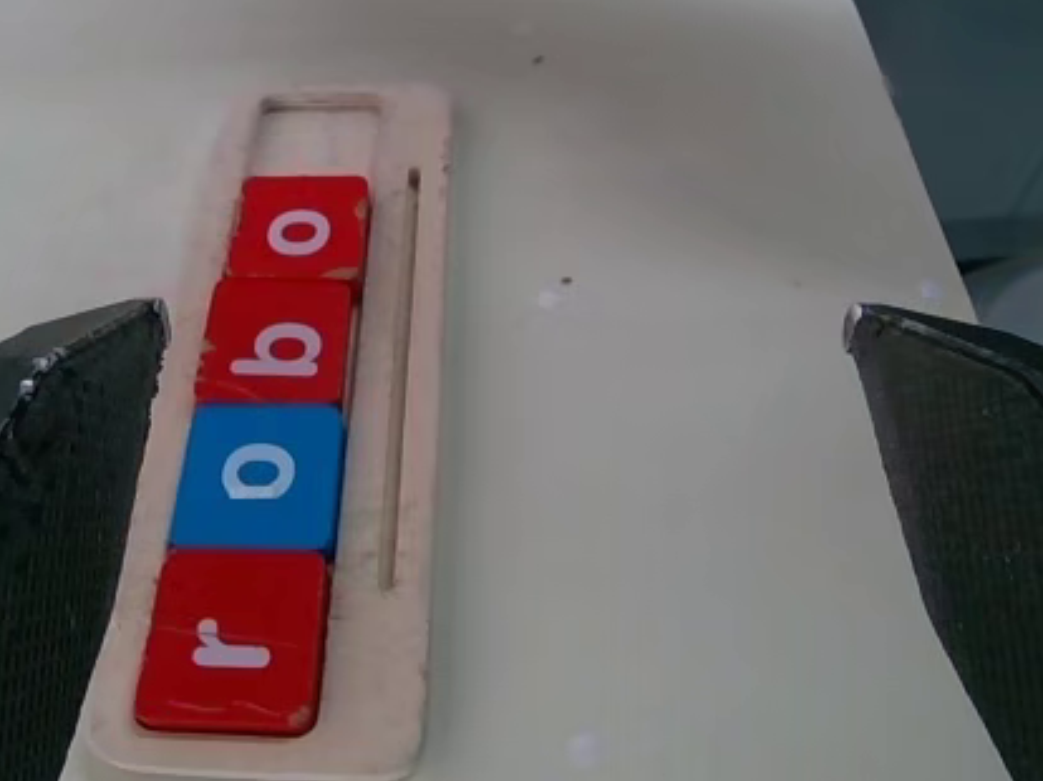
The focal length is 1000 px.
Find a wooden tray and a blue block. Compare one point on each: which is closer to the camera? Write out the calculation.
Wooden tray: at (386, 137), depth ≈ 25.3 cm
Blue block: at (263, 464), depth ≈ 19.4 cm
Compare the depths: 19.4 < 25.3
Closer to the camera: blue block
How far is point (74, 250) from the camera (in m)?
0.234
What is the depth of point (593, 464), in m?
0.199
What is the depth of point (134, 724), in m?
0.170
